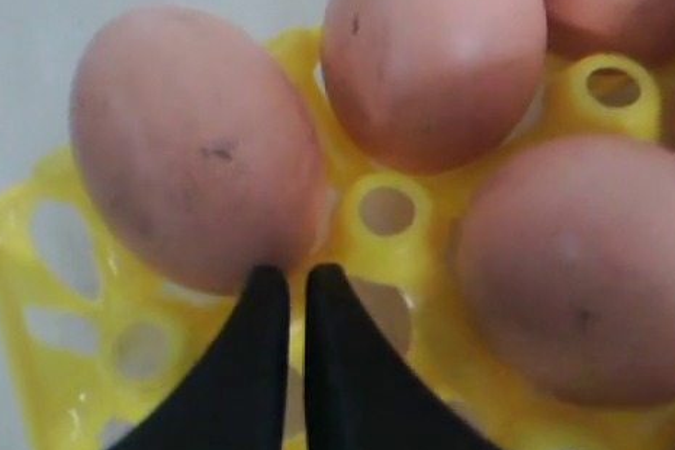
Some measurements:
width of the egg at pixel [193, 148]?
About 40 millimeters.
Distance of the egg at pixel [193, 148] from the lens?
113 millimeters, roughly.
